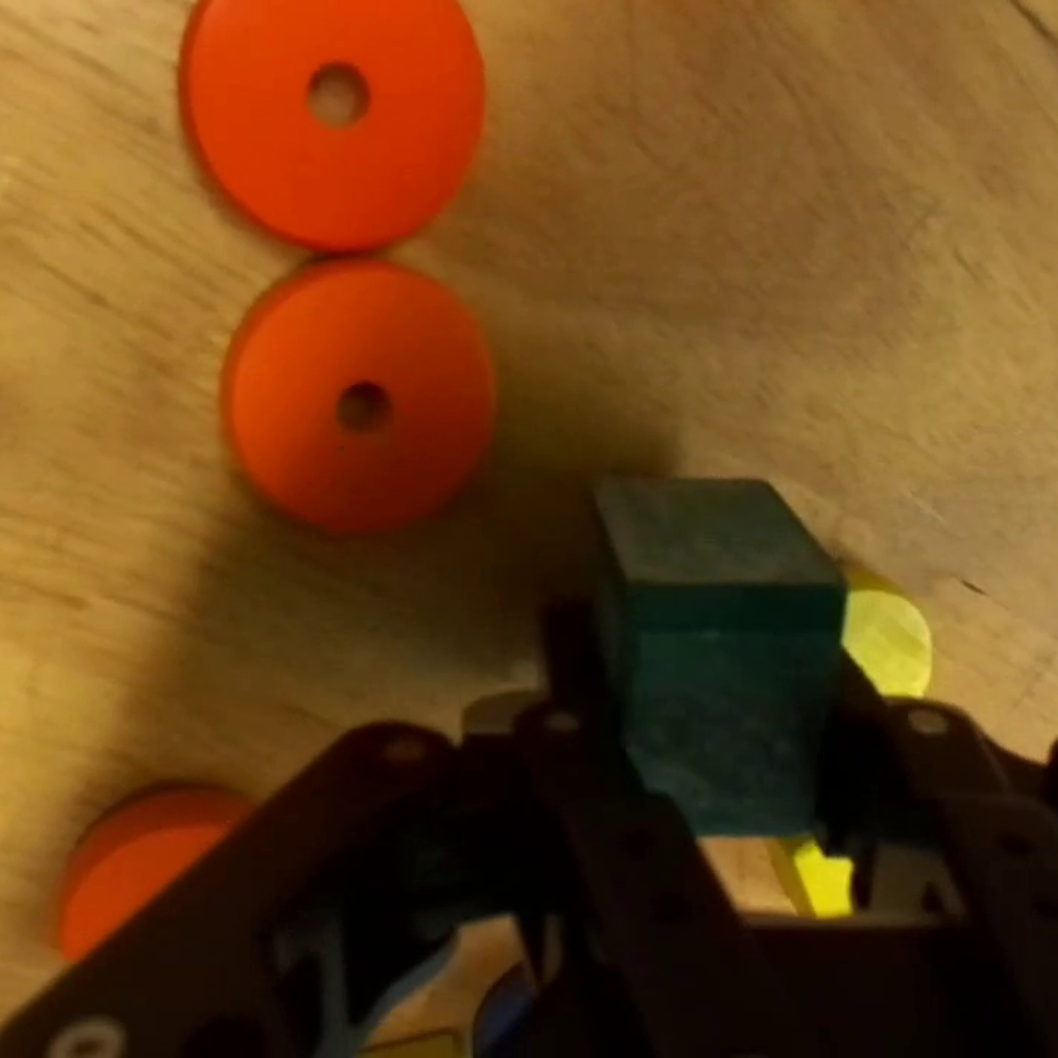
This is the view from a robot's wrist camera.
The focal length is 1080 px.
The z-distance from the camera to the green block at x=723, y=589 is 0.13m.
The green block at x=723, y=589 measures 0.03m across.
